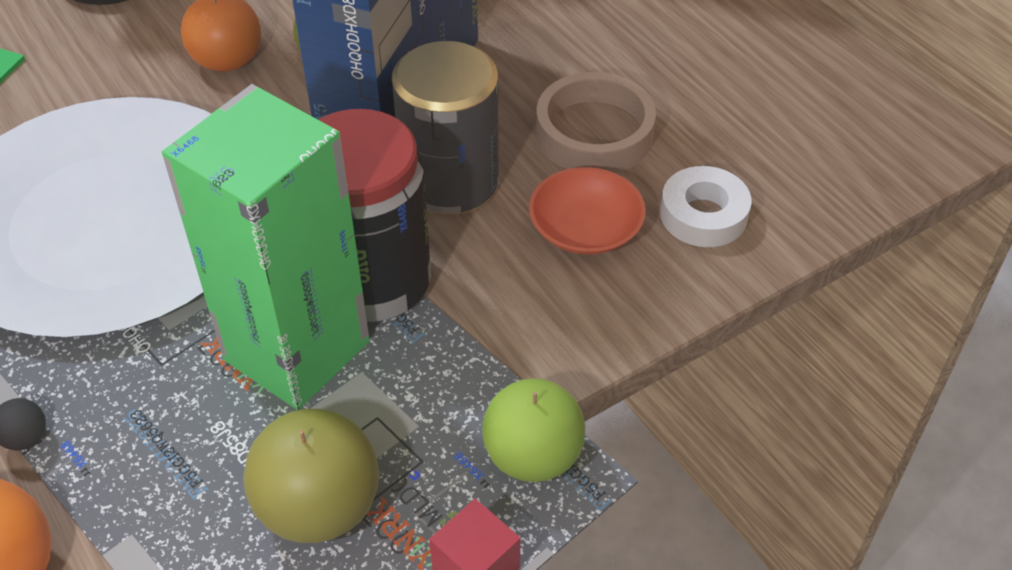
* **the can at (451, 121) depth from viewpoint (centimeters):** 83
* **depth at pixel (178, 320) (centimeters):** 84
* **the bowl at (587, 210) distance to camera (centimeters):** 91
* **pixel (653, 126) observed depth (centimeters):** 94
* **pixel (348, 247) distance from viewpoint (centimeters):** 75
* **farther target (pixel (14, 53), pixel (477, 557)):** pixel (14, 53)
